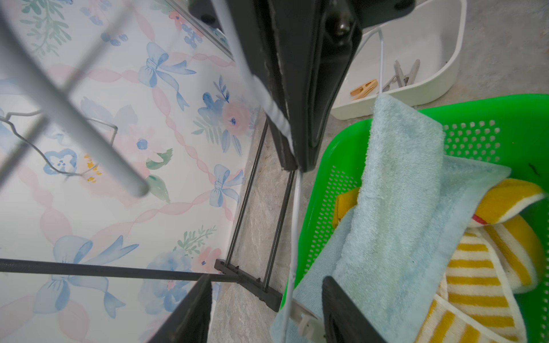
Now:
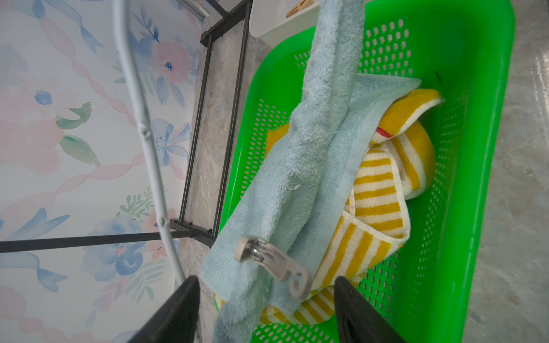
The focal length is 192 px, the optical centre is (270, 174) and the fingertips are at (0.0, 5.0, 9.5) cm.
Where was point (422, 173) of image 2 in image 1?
[531, 268]
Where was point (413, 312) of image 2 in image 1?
out of view
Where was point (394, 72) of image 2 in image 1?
[477, 157]
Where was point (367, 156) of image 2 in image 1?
[460, 240]
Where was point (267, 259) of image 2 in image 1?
out of view
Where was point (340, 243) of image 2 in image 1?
[434, 332]
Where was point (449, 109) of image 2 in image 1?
out of view
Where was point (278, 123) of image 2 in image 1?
[346, 187]
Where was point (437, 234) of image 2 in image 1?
out of view
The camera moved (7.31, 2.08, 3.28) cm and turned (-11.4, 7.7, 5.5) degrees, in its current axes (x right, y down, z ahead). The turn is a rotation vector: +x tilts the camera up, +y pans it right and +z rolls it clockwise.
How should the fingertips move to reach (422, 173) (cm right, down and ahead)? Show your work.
Same point in image 1: (531, 268)
Lens distortion: small
Without the rotation = (531, 268) rotated by (11.4, -7.7, -5.5) degrees = (462, 196)
Disparity in x = 462 - 422 = 40 px
Pixels from centre = 462 - 270 = 192 px
Depth = (focal length * move right - pixels from centre * move ahead) / disparity = (192 * 7.31 - 192 * 3.28) / 40 = (1403.52 - 629.76) / 40 = 773.76 / 40 = 19.3 cm
Right of the camera = (x - centre x) * depth / focal length = (422 - 270) * 19.3 / 192 = 15.3 cm
Down from the camera = (y - centre y) * depth / focal length = (173 - 174) * 19.3 / 192 = -0.1 cm
From the fingertips = (right, down, depth) - fingertips = (15.3, -0.1, 19.3) - (0.0, 5.0, 9.5) = (15.3, -5.1, 9.8) cm
If I closed now, would that point be between the fingertips? no
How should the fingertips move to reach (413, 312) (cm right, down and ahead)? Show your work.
Same point in image 1: out of view, so can't triangulate
Depth ≈ 17.3 cm
Right of the camera ≈ 12.9 cm
Down from the camera ≈ 11.6 cm
From the fingertips = (right, down, depth) - fingertips = (12.9, 11.6, 17.3) - (0.0, 5.0, 9.5) = (12.9, 6.6, 7.8) cm
If I closed now, would that point be between the fingertips? no
